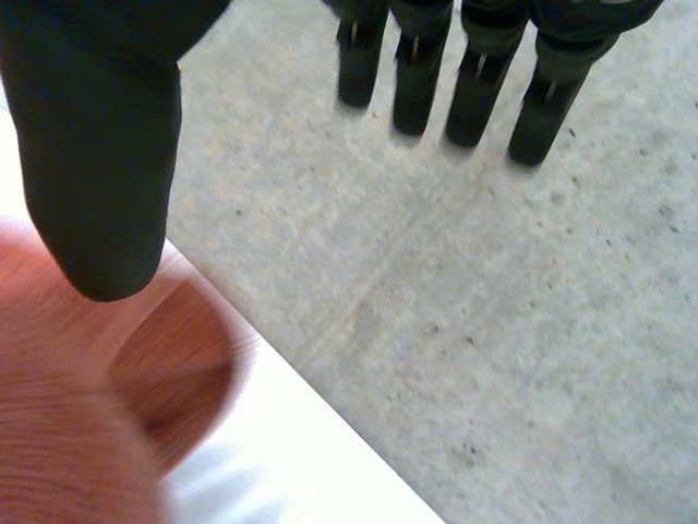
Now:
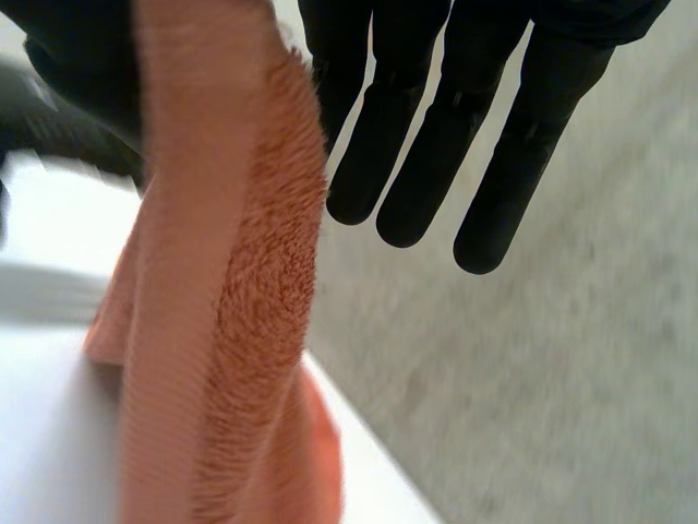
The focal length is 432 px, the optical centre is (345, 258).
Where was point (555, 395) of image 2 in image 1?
[542, 306]
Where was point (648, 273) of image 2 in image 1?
[638, 151]
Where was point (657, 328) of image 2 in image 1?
[653, 211]
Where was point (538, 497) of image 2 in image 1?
[530, 433]
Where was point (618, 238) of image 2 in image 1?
[601, 115]
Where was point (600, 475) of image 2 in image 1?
[603, 393]
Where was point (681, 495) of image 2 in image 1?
[696, 399]
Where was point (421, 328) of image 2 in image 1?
[370, 246]
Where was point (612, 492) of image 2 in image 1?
[618, 411]
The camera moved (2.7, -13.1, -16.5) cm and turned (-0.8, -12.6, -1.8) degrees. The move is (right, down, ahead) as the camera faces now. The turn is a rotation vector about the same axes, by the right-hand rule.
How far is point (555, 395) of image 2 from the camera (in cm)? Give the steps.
In image 1: (542, 306)
Lens distortion: small
With the camera's turn undone = (542, 306) rotated by (0.8, 12.6, 1.8) degrees = (670, 315)
Disparity in x = 670 - 555 = 115 px
Pixels from centre = 670 - 345 = 325 px
Depth = (focal length * move right - pixels from centre * move ahead) / disparity = (432 * 2.7 - 325 * (-16.5)) / 115 = (1166.4 - (-5362.5)) / 115 = 6528.9 / 115 = 56.8 cm
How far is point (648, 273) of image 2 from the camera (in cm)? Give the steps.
In image 1: (638, 151)
Lens distortion: small
With the camera's turn undone = (638, 151) rotated by (0.8, 12.6, 1.8) degrees = (810, 134)
Disparity in x = 810 - 648 = 162 px
Pixels from centre = 810 - 345 = 465 px
Depth = (focal length * move right - pixels from centre * move ahead) / disparity = (432 * 2.7 - 465 * (-16.5)) / 162 = (1166.4 - (-7672.5)) / 162 = 8838.9 / 162 = 54.6 cm
